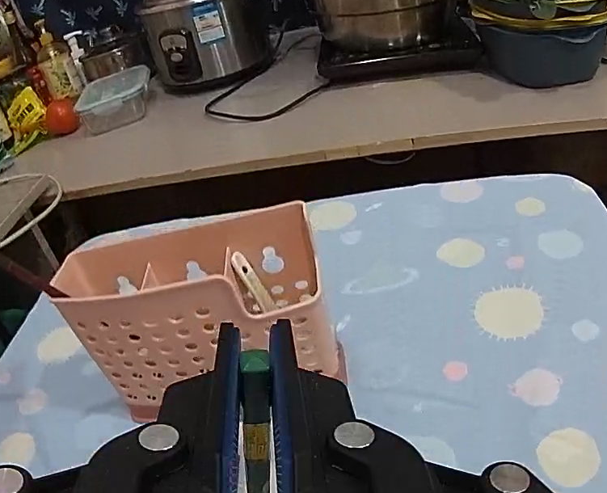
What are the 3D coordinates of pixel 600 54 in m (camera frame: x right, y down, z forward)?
(0.464, -0.282, 0.631)

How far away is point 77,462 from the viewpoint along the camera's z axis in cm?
36.9

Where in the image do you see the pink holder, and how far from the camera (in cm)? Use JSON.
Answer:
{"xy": [204, 312], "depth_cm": 31.8}

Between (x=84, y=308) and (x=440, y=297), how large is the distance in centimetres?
29.8

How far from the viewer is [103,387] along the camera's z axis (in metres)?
0.437

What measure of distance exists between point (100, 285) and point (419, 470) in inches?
14.01

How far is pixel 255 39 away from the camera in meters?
0.920

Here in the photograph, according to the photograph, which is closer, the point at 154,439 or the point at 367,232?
the point at 154,439

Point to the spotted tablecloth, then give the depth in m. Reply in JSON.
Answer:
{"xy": [536, 320], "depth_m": 0.391}

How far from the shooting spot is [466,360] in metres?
0.377

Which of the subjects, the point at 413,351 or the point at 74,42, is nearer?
the point at 413,351

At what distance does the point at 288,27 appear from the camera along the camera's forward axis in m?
1.150

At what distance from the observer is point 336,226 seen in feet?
1.835

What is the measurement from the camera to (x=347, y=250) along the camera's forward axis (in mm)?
522

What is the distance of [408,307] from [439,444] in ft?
0.466

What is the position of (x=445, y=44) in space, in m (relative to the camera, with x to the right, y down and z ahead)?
(0.240, -0.328, 0.756)

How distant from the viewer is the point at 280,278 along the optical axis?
378 mm

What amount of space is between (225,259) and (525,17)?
0.539 metres

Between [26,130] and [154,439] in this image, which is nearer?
[154,439]
